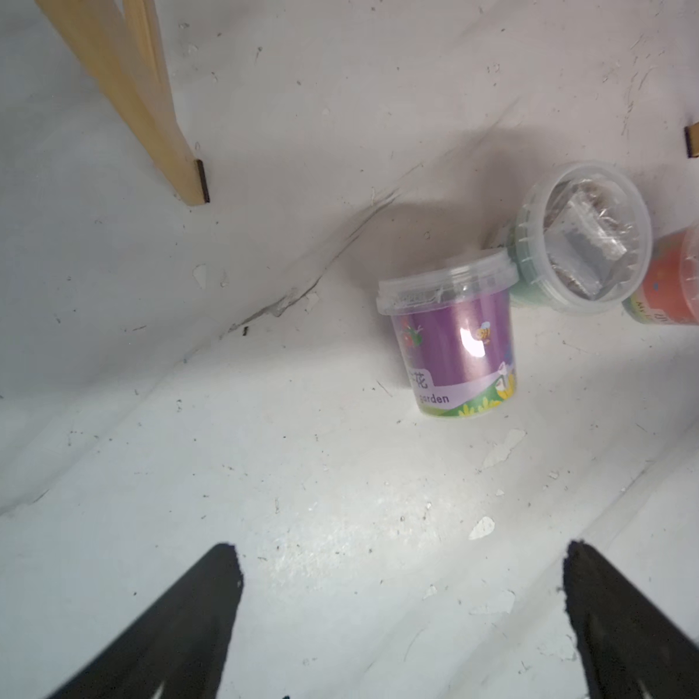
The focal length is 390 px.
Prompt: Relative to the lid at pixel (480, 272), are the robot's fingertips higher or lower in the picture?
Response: lower

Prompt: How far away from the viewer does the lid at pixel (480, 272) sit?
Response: 17.3 cm

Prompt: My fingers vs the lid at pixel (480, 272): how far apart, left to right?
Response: 3.2 cm to the right

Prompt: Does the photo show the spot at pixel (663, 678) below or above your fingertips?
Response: below

